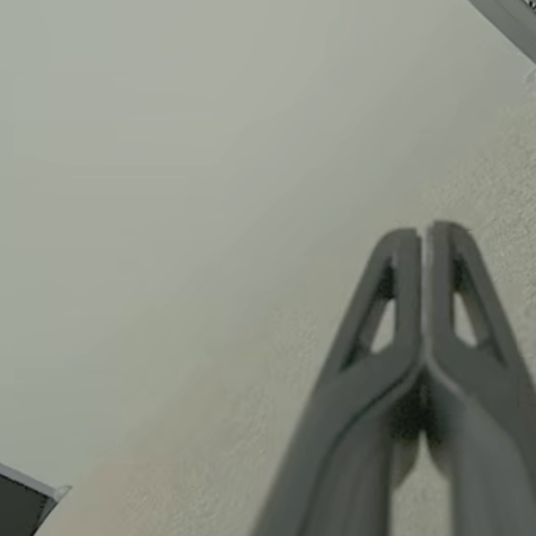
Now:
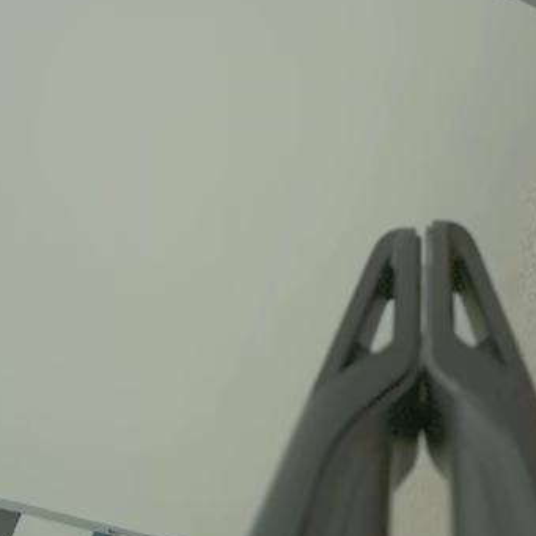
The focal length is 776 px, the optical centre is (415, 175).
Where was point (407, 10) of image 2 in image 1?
out of view
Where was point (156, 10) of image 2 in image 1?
out of view
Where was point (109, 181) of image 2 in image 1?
out of view
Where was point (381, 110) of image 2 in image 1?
[300, 63]
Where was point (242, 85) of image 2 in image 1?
out of view
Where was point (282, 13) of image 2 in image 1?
out of view
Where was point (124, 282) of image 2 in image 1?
out of view
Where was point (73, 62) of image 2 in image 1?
out of view
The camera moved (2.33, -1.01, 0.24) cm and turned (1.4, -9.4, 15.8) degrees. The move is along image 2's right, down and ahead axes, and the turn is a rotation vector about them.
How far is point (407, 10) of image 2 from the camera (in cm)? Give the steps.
In image 1: out of view, so can't triangulate
Estimated depth ≈ 73.0 cm
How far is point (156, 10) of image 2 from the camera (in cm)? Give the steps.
In image 1: out of view, so can't triangulate
Estimated depth ≈ 72.4 cm
